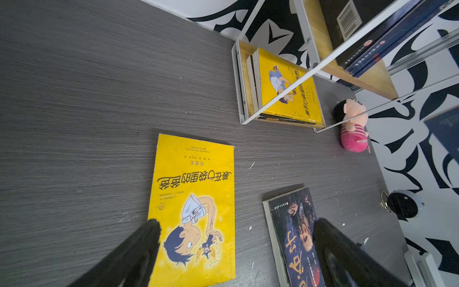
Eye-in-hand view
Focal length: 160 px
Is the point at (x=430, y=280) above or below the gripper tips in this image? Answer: below
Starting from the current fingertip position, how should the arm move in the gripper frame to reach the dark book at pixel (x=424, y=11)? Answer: 0.198 m right; 0.123 m up; 0.137 m forward
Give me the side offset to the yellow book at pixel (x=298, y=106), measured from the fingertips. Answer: 0.166 m right
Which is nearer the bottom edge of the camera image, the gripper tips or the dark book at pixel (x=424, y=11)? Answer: the gripper tips
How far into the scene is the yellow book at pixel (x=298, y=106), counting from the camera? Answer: 0.406 m
